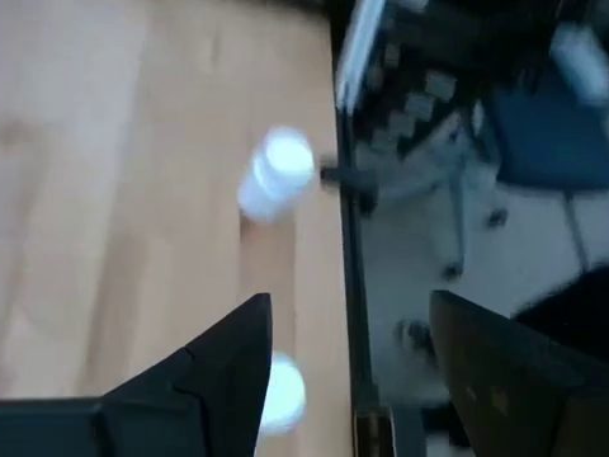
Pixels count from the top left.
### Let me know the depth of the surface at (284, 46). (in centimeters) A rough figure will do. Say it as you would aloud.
forty-three centimetres

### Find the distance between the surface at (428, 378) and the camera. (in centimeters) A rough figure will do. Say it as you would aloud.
one hundred twenty-nine centimetres

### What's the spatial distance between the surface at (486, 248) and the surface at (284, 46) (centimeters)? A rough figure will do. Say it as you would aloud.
one hundred forty-five centimetres

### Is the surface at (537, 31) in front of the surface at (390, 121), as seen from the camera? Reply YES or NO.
YES

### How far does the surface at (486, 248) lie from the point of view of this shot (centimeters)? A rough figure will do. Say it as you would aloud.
one hundred sixty-four centimetres

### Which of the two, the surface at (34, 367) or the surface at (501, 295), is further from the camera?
the surface at (501, 295)

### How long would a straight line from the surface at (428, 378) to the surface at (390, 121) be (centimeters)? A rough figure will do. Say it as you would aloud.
ninety-seven centimetres

